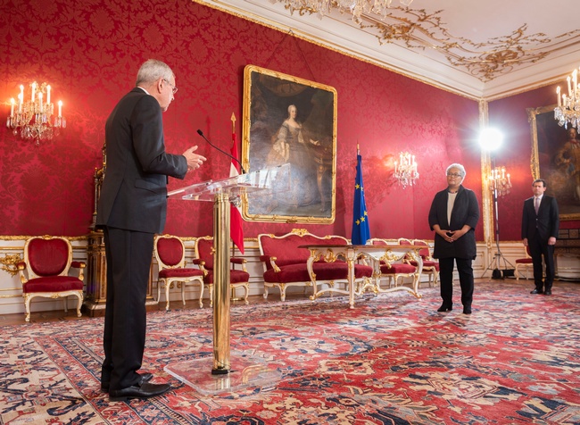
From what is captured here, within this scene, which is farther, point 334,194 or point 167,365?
point 334,194

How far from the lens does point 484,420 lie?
167 cm

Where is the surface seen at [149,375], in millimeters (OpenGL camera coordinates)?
(-695, -805, -2137)

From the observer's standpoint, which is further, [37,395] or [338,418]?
[37,395]

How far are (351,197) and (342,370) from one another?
18.9 ft

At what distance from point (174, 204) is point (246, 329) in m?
2.83

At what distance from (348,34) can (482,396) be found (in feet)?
24.4

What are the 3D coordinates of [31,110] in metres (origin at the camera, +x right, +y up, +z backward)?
(-2.89, 1.14, -4.84)

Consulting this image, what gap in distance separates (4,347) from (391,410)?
2743 millimetres

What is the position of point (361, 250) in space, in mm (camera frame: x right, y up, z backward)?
(897, -473, -5395)

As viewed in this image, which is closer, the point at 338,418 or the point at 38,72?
the point at 338,418

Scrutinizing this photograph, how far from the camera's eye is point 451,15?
7.96m

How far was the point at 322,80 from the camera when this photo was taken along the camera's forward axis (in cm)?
775

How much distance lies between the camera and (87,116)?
5449 mm

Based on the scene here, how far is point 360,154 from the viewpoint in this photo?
25.3ft

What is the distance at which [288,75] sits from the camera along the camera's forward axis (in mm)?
7227

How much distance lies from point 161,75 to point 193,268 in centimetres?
384

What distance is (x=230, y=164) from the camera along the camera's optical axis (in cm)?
651

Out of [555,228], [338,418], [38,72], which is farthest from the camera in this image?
[555,228]

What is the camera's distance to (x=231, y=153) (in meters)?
6.37

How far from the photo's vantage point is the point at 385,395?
6.47ft

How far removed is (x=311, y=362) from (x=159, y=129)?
5.19ft

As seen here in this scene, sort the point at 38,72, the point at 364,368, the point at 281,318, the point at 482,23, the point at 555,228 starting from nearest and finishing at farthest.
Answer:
the point at 364,368 < the point at 281,318 < the point at 38,72 < the point at 555,228 < the point at 482,23
